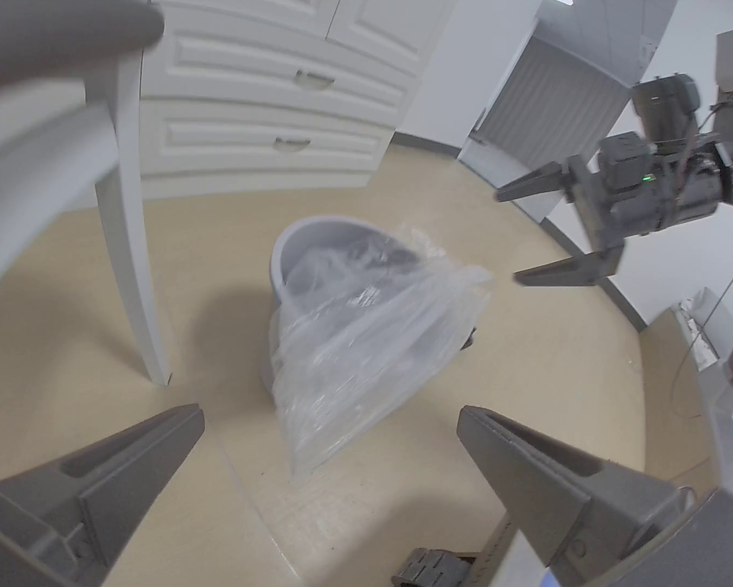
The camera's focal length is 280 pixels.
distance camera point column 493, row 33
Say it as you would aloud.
One hundred thirty-eight centimetres.
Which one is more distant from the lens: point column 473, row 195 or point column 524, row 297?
Point column 473, row 195.
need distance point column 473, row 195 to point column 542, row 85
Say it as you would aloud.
Five hundred fifty-three centimetres.
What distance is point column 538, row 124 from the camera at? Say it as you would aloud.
Four hundred ninety centimetres.
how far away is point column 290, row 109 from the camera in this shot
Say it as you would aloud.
Sixty centimetres.
